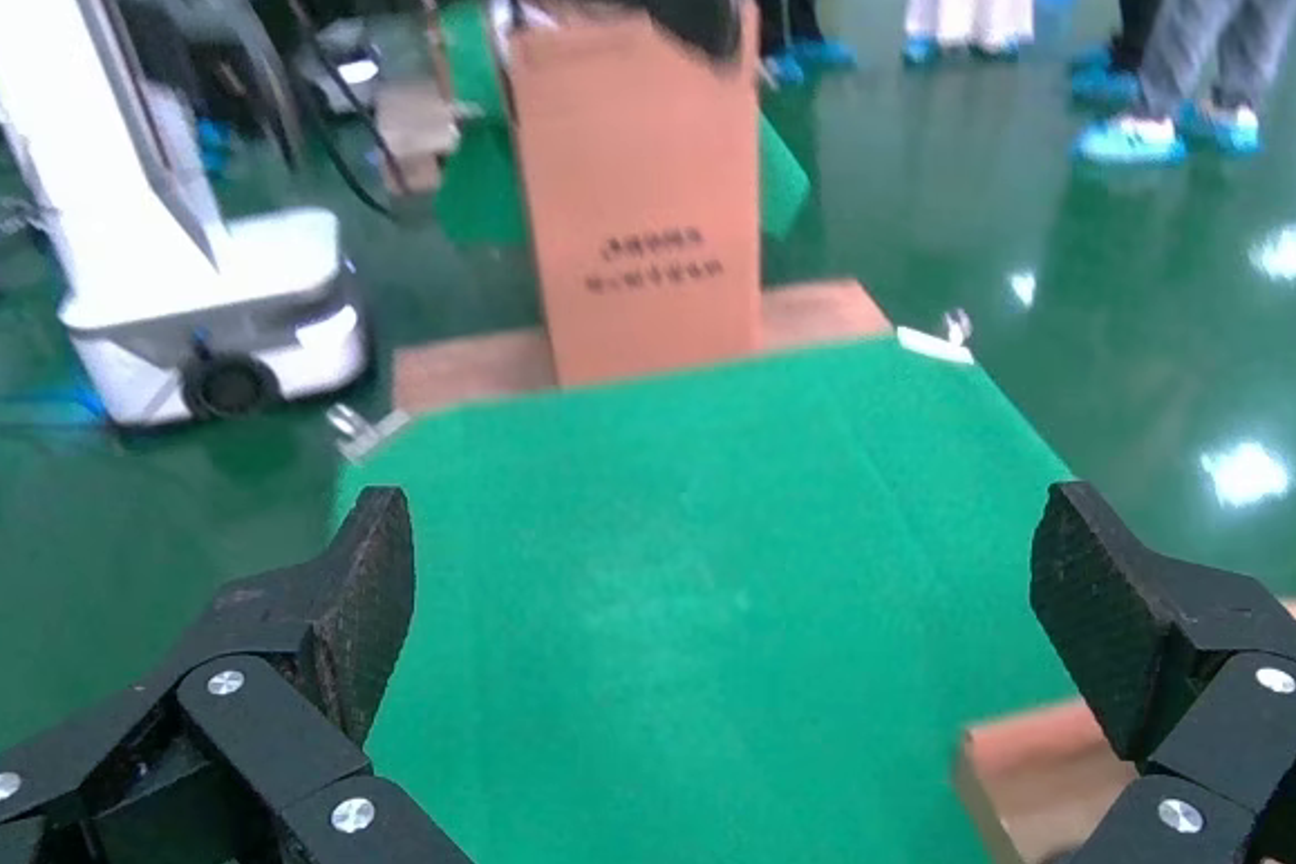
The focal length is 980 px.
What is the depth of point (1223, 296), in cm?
213.5
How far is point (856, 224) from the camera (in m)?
2.55
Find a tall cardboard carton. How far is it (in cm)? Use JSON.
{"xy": [641, 189], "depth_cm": 159.2}
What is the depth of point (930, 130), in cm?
301.5
